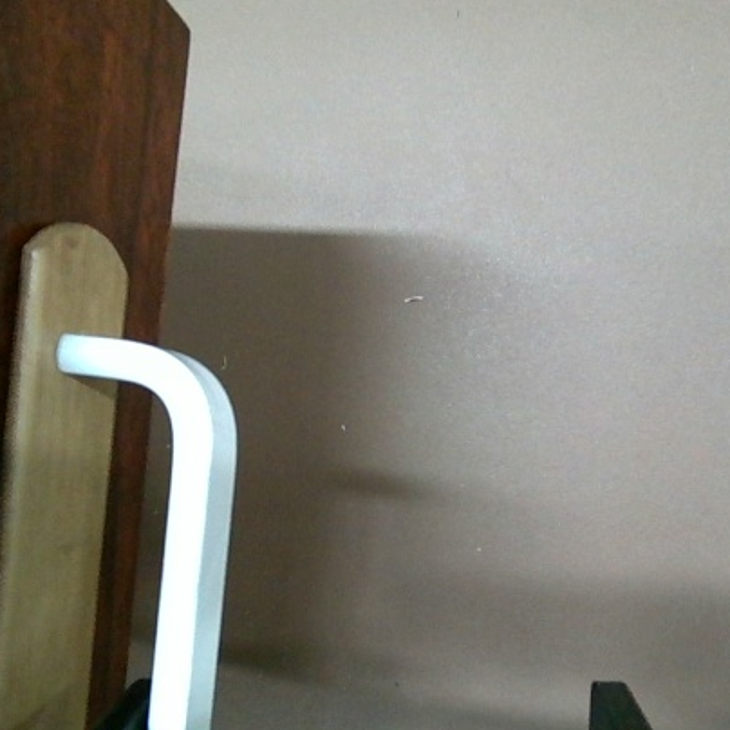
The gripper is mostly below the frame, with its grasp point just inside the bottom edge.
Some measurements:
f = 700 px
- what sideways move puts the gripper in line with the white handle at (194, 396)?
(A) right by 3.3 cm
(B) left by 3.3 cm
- (B)
